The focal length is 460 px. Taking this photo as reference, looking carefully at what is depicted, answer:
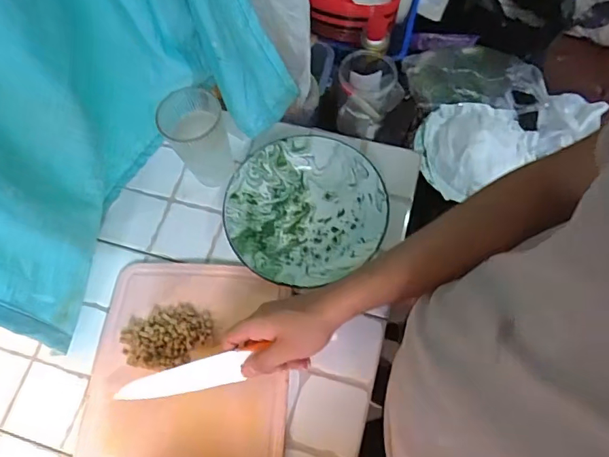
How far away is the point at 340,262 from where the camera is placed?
58.6 cm

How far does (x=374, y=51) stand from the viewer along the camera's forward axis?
2.539 feet

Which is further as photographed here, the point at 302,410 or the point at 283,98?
the point at 283,98

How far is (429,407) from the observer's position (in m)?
0.326

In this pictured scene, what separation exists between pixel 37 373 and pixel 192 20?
47.5 cm

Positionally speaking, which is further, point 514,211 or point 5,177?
point 514,211

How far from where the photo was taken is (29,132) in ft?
1.311

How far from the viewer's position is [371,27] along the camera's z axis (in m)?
0.817

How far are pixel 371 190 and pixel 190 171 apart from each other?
10.00 inches

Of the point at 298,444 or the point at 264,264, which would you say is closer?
the point at 298,444

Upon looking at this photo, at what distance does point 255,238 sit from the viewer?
1.991 feet

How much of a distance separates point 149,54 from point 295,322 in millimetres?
365

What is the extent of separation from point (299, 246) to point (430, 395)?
0.315 metres

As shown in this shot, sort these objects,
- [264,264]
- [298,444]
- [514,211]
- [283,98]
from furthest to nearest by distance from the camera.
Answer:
[283,98] → [264,264] → [298,444] → [514,211]

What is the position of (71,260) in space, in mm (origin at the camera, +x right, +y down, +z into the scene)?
(-248, 33, 487)

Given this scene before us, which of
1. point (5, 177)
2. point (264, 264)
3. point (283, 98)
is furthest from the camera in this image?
point (283, 98)

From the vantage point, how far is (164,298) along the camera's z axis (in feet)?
1.951

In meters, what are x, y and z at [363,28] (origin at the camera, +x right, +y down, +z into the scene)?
(0.108, -0.366, 0.817)

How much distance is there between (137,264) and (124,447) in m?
0.218

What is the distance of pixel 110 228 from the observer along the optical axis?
63.7 cm

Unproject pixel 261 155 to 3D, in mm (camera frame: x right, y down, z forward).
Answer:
(-61, -103, 636)

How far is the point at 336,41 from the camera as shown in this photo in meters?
0.848

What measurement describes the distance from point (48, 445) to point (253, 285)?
0.299 m
